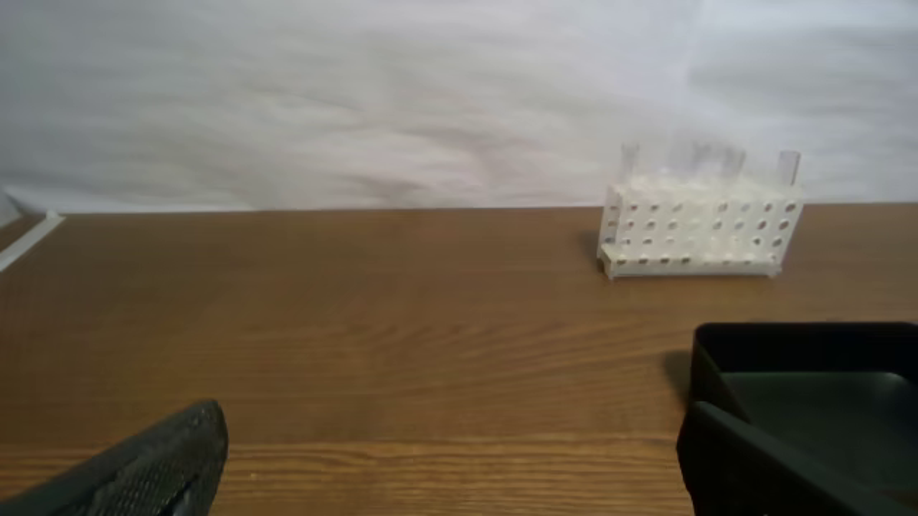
**Question:** Is the TCP nearer the tray at (822, 387) or the rack at (699, 228)?
**Answer:** The tray

